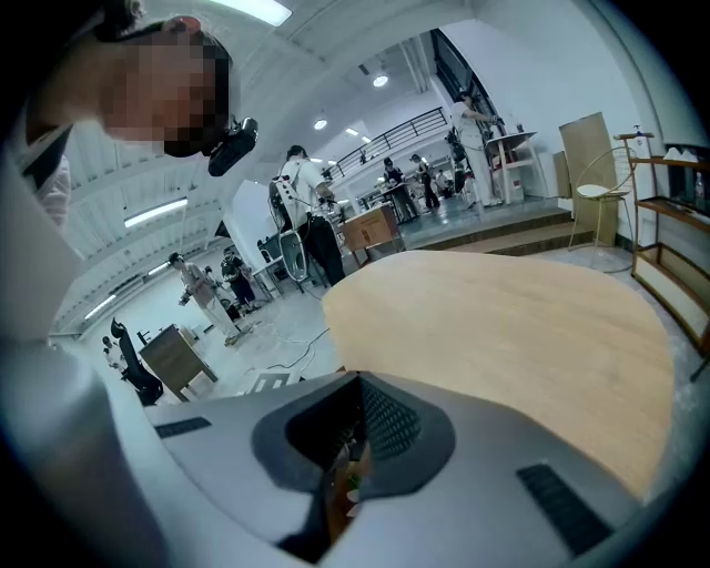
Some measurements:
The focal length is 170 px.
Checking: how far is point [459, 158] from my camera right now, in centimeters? 162 cm
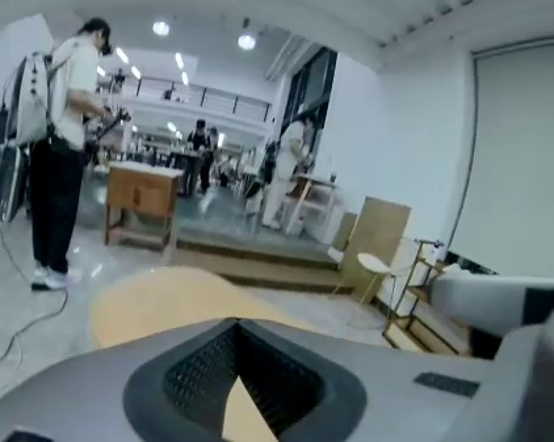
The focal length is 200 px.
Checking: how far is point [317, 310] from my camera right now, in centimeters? 155 cm
